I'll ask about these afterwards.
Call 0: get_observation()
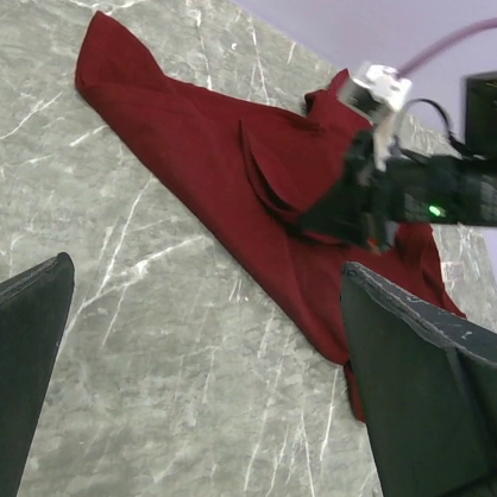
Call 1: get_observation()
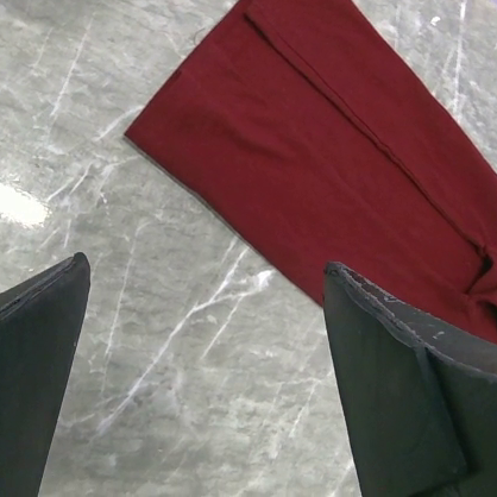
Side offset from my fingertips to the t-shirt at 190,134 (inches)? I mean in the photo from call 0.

Roughly 1.3 in left for the t-shirt at 190,134.

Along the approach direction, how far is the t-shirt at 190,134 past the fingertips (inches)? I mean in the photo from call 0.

Something like 12.5 in.

